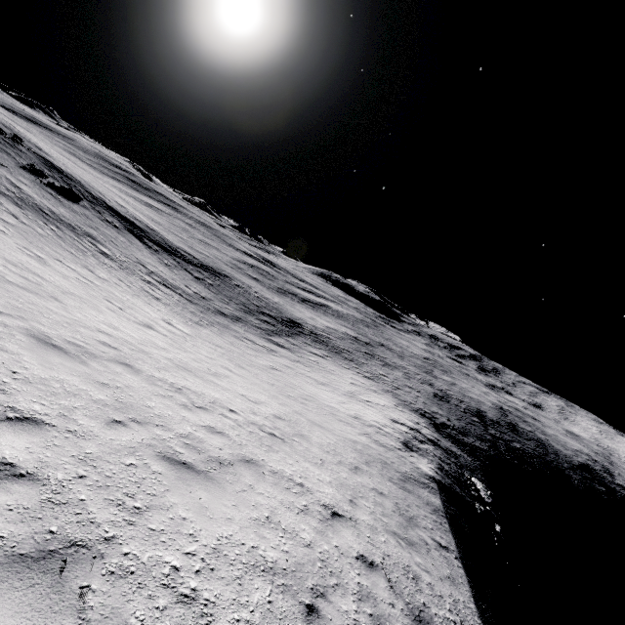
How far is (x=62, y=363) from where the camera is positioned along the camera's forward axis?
20.5 ft

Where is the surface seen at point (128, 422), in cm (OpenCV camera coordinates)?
(-331, 197, 562)

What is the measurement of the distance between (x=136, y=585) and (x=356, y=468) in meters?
8.69

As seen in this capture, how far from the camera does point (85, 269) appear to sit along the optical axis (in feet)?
55.1

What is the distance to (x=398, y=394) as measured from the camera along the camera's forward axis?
36438 mm

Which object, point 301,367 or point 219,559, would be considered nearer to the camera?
point 219,559

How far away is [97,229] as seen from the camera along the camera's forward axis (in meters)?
27.2

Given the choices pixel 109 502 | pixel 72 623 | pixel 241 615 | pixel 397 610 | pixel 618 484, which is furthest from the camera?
pixel 618 484

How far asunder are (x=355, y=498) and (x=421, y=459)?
1174 centimetres

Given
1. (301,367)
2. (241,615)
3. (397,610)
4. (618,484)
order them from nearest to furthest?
1. (241,615)
2. (397,610)
3. (301,367)
4. (618,484)

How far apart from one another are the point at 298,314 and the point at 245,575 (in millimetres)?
47328

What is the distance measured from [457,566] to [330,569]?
19.0ft

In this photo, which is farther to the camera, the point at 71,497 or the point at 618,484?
the point at 618,484

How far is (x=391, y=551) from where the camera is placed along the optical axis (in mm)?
6957

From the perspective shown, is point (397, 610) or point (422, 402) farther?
point (422, 402)

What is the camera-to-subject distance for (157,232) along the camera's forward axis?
43094 millimetres

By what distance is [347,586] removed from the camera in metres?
4.95

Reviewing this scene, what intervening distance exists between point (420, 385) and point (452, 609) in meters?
43.8

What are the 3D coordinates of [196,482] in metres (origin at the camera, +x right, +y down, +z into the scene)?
(-1.88, 2.78, 5.09)

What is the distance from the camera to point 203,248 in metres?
58.2

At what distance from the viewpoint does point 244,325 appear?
100 ft

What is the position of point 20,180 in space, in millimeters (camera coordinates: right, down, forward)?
(-21834, -9878, 23328)

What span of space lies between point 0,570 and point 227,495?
10.1ft
